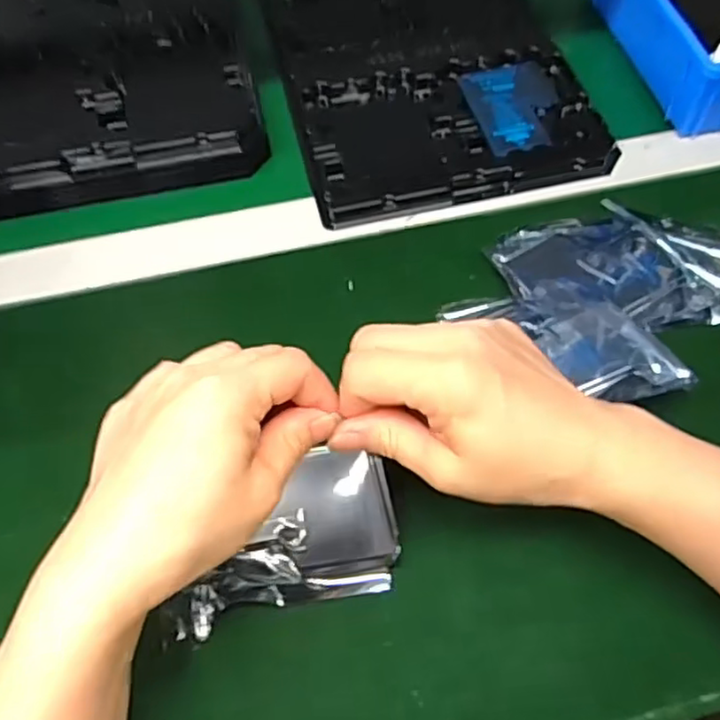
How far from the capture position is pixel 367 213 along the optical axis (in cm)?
43.4

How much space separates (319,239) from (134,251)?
12.4cm

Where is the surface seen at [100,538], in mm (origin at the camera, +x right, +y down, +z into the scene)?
(-92, 63, 242)

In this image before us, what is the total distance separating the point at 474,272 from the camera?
41.2cm

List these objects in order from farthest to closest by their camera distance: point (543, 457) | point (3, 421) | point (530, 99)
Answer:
1. point (530, 99)
2. point (3, 421)
3. point (543, 457)

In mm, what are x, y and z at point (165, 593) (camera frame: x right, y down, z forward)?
(-69, 83, 241)

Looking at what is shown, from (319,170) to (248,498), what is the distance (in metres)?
0.261

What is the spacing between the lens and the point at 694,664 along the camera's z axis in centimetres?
29.5

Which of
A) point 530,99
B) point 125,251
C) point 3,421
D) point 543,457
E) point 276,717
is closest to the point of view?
point 543,457

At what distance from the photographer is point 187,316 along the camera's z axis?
41.4 centimetres

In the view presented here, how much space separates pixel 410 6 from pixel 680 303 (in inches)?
13.09

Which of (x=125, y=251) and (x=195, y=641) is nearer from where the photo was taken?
(x=195, y=641)

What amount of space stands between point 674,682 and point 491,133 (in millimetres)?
356

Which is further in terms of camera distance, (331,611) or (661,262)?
(661,262)

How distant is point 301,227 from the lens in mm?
443

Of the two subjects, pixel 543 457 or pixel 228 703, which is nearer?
pixel 543 457

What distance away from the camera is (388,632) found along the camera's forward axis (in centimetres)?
31.0

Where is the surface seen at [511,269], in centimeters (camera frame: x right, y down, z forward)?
(9.4, -5.6, 40.3)

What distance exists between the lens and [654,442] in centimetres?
27.1

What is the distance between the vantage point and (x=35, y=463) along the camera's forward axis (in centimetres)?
37.7

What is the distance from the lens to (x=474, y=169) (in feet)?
1.456

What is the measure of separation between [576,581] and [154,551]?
0.192 meters

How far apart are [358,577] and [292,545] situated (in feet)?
0.115
